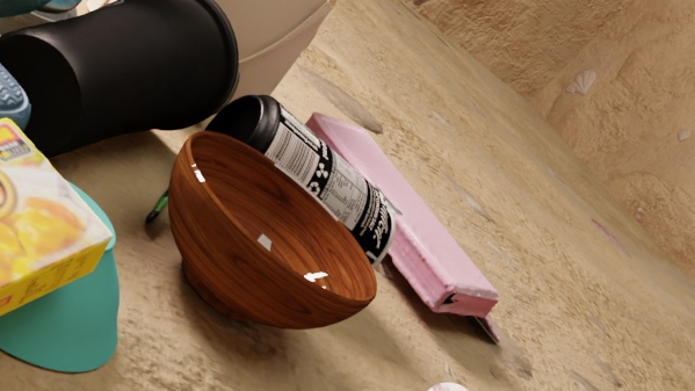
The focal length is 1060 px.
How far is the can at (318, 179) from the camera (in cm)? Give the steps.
Endpoints: (227, 104), (391, 235)
Real size ~ 15.1 cm
Size in pixels = sqrt((391 - 227)**2 + (235 - 104)**2) = 210 px
Distance from the camera = focal length * real size / size in pixels = 1060 * 15.1 / 210 = 76.2 cm
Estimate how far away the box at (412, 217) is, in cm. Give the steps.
Endpoints: (311, 114), (498, 343)
Real size ~ 27.7 cm
Size in pixels = sqrt((498 - 311)**2 + (343 - 114)**2) = 296 px
Distance from the camera = focal length * real size / size in pixels = 1060 * 27.7 / 296 = 99.2 cm
